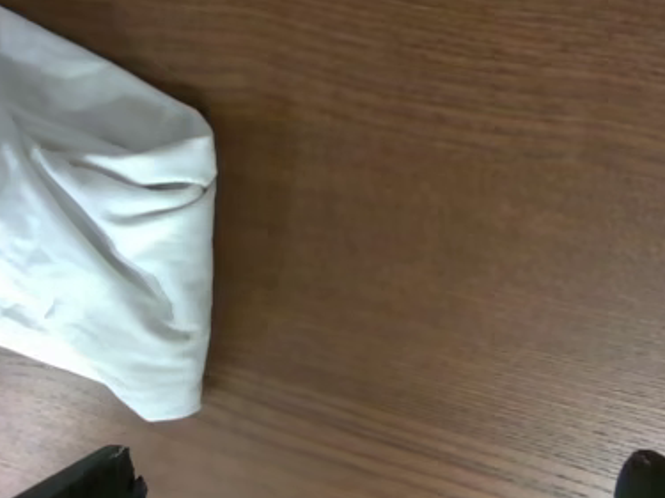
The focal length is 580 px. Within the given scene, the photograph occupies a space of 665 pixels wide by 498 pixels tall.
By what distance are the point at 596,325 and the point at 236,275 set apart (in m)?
0.17

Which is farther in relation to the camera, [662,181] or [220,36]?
[220,36]

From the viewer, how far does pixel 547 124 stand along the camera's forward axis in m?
0.23

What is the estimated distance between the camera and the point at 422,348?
0.27 metres

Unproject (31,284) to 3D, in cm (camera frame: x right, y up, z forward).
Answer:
(-13.2, -1.6, 26.2)

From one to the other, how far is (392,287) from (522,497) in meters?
0.12

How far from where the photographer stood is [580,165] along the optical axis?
231 mm

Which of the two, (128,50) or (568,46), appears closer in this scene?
(568,46)

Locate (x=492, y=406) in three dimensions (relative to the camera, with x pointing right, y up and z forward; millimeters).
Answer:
(75, -74, 261)

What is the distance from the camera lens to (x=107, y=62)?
27.6 cm

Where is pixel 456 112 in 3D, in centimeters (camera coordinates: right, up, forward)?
(5.3, 5.8, 24.2)

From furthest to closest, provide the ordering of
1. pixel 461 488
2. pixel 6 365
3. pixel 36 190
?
pixel 6 365
pixel 461 488
pixel 36 190

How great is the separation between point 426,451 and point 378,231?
0.362 ft

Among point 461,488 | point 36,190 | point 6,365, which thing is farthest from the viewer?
point 6,365

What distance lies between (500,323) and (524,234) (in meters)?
0.04

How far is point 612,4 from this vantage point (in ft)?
0.71

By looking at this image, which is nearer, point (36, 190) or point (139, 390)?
point (36, 190)

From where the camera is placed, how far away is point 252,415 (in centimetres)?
30.1

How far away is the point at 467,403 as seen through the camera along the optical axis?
0.867 ft

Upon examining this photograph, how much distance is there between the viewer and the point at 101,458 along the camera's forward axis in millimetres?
87

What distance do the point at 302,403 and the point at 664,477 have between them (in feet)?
0.74

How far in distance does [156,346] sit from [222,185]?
0.266 ft

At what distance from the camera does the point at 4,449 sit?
358 mm
